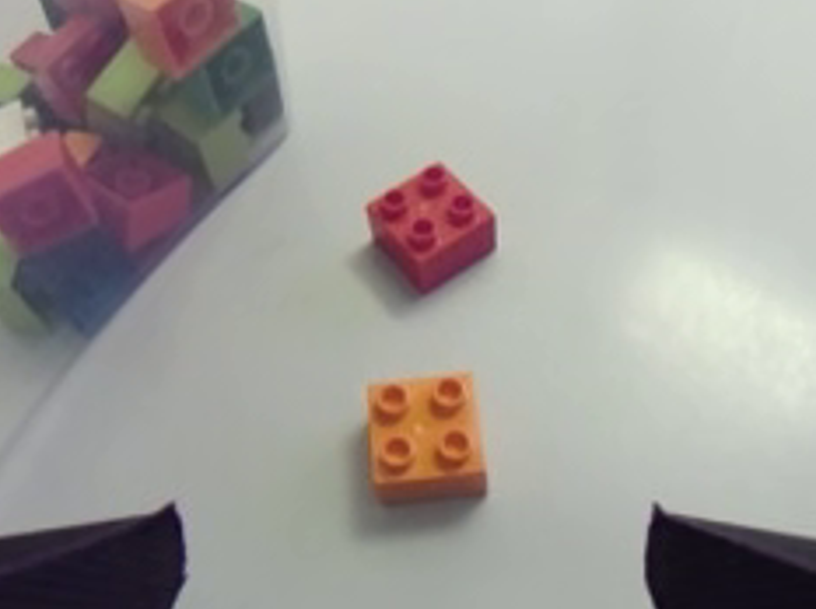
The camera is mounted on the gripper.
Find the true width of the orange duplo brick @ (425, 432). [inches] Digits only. 1.2
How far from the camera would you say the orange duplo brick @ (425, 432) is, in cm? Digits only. 22.1
